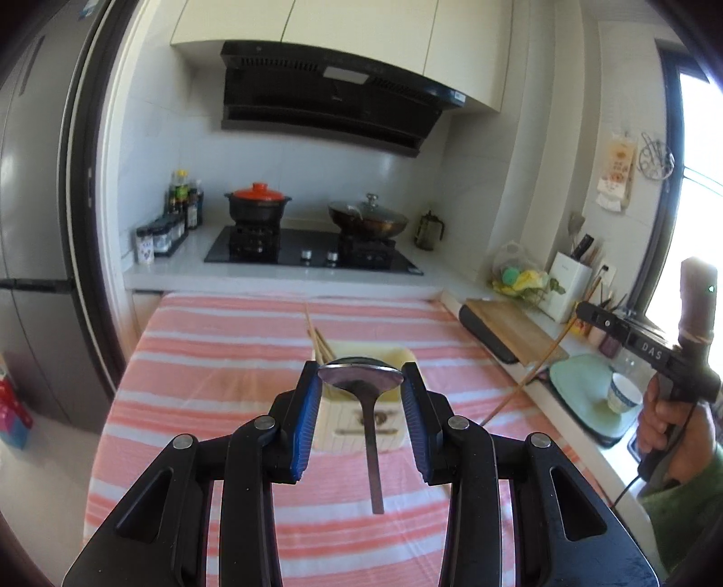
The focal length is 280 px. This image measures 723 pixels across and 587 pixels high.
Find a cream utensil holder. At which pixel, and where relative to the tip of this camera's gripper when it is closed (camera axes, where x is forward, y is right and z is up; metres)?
[394, 428], offset (0.234, 0.051, -0.148)

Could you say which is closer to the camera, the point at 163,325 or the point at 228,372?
the point at 228,372

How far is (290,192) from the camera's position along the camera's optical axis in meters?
1.17

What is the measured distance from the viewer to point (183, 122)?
2.717 ft

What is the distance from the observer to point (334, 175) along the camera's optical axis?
1183 millimetres

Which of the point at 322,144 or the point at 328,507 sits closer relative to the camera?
the point at 328,507

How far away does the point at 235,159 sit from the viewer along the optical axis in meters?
1.02

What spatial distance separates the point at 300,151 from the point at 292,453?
125.6cm

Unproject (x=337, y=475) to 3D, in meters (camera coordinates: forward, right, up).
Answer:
(0.344, -0.030, -0.254)

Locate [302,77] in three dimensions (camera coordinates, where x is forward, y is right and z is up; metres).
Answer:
(0.761, -0.202, 0.804)

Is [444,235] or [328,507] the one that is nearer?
[328,507]

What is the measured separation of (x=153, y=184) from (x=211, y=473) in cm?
104.4

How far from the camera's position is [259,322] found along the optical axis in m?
0.63

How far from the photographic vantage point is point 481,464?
0.183 ft

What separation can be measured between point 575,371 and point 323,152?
125.4cm

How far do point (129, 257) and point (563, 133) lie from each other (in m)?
1.59

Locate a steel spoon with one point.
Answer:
(366,407)

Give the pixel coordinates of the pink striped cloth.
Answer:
(217, 361)

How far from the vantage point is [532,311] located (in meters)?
0.90

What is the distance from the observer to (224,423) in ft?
1.22
